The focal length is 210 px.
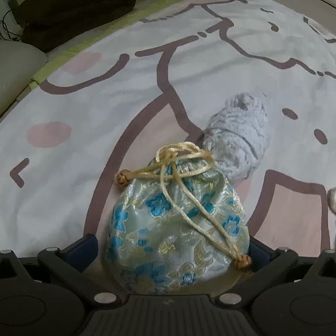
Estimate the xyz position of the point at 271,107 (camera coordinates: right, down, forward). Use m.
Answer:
(0.110, -0.068, 0.203)

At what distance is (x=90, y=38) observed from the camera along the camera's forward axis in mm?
713

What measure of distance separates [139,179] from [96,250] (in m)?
0.06

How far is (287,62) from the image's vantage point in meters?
0.24

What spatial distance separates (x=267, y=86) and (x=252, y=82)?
21mm

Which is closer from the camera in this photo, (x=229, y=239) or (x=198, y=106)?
(x=229, y=239)

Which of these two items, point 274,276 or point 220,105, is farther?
point 220,105

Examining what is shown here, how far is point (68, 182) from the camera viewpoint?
153 mm

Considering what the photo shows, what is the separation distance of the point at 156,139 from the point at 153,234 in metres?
0.08

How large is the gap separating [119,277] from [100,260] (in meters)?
0.03

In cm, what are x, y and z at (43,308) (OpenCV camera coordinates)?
(-3.8, 4.1, 4.5)

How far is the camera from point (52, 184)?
15.1cm

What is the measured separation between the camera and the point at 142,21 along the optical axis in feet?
0.89

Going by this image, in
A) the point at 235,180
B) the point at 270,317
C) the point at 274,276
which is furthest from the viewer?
the point at 235,180

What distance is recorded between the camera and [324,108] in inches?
8.25

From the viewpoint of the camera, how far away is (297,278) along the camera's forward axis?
0.255ft

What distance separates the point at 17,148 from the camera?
0.527 feet
